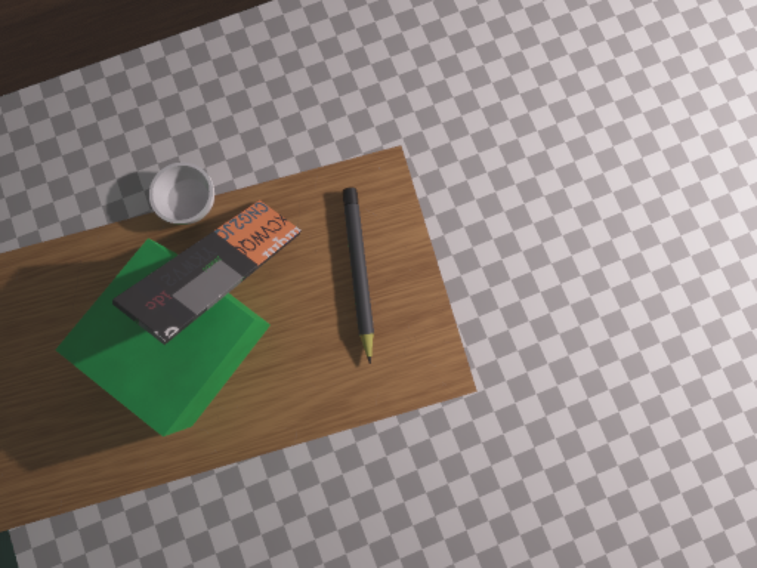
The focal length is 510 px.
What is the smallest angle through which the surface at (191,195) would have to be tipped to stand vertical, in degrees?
90°
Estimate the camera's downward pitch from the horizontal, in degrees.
81°
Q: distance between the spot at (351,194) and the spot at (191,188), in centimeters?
13.8 cm
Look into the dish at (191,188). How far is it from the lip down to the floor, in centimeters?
1.6 cm
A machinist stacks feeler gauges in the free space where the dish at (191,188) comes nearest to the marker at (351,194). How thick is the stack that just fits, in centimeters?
10.6 cm
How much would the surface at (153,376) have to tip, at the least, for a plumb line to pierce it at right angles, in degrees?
0°
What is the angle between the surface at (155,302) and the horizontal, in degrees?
37°
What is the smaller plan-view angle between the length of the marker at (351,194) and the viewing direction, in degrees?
8°
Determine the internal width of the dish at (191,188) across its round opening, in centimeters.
4.7 cm
